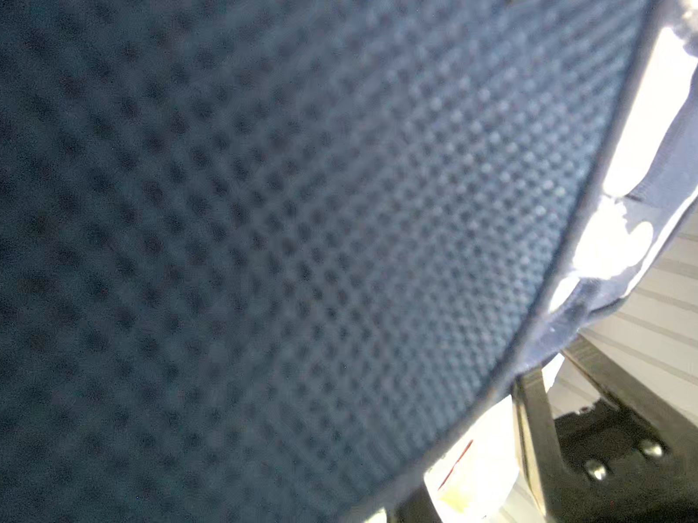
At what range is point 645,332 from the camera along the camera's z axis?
0.527 metres

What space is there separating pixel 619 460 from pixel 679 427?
0.023 m

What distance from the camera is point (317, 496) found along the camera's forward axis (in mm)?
59

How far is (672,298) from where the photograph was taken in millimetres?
515

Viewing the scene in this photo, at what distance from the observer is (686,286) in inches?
19.97

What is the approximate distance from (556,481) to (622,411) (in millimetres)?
40

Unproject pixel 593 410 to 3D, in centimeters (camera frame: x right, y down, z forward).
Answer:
(11.0, 6.2, 12.5)

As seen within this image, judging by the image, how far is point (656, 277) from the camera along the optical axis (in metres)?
0.539

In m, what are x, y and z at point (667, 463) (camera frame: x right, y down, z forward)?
(0.115, 0.068, 0.098)

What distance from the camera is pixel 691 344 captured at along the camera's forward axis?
0.482 metres

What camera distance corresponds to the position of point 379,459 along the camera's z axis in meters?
0.065

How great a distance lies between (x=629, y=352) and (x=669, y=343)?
0.061 meters

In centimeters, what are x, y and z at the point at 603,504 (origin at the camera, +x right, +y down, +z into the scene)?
(9.2, 8.2, 10.1)

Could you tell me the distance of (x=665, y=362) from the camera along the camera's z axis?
49.8 centimetres

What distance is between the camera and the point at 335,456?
6.1 cm
